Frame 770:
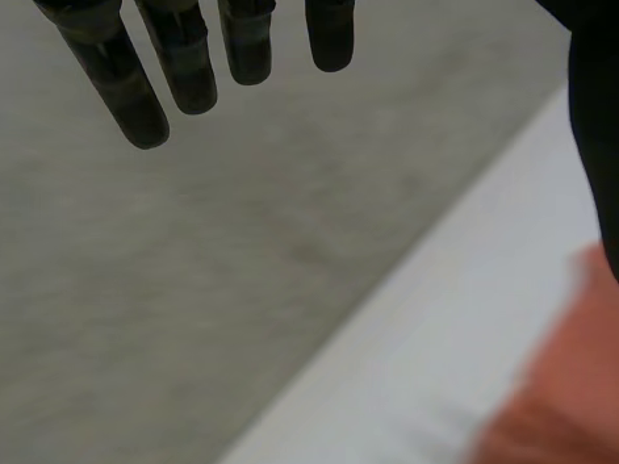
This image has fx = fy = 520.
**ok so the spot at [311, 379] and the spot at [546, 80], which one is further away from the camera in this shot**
spot at [546, 80]

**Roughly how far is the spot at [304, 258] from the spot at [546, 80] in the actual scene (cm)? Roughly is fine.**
49

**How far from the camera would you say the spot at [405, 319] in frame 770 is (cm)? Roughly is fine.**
56

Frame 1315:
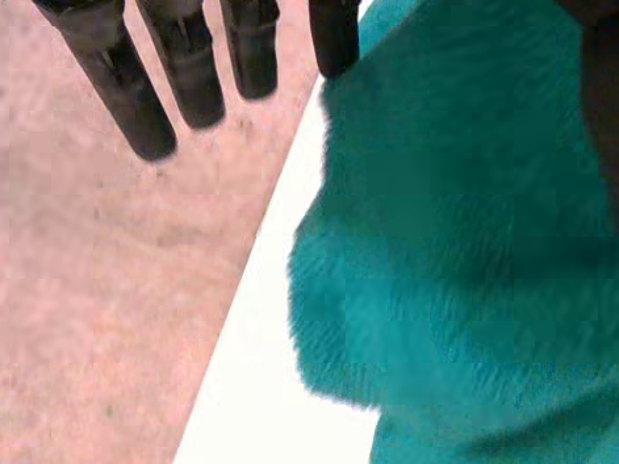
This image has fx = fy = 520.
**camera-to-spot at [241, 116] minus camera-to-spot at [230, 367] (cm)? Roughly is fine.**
14

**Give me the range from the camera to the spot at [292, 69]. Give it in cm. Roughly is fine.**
79

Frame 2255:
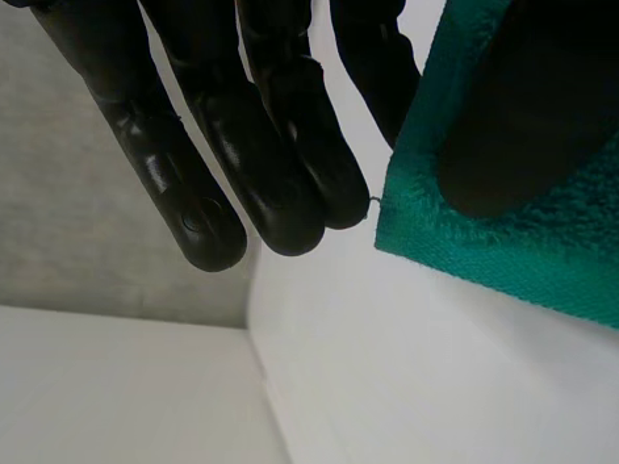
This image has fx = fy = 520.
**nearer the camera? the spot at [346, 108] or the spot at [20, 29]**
spot at [346, 108]

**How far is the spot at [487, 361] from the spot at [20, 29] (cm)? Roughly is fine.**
56

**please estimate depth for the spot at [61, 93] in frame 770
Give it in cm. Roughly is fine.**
63

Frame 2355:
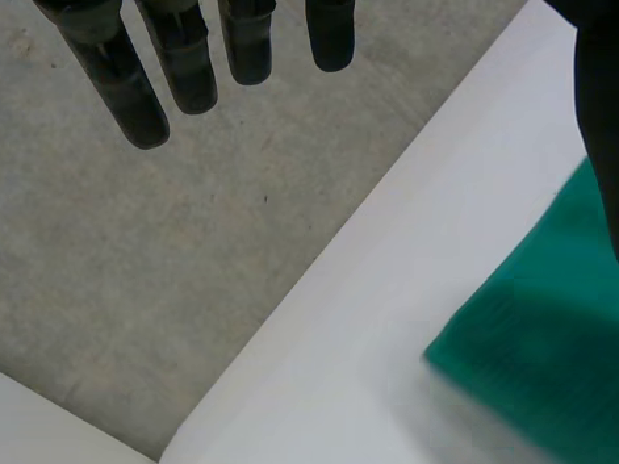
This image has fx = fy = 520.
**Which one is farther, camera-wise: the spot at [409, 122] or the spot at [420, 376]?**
spot at [409, 122]

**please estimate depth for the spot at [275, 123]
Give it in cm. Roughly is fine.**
65

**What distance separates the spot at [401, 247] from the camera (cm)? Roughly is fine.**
47

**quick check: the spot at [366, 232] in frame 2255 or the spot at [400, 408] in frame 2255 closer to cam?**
spot at [400, 408] in frame 2255

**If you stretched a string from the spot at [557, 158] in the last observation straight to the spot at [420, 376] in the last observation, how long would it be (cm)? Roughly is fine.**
18

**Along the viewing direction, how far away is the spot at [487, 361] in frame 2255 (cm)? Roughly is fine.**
23

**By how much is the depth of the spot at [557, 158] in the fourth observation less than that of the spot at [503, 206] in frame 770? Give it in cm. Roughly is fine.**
26

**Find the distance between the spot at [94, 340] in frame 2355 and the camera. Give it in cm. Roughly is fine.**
65

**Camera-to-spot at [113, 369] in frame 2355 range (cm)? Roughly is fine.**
66

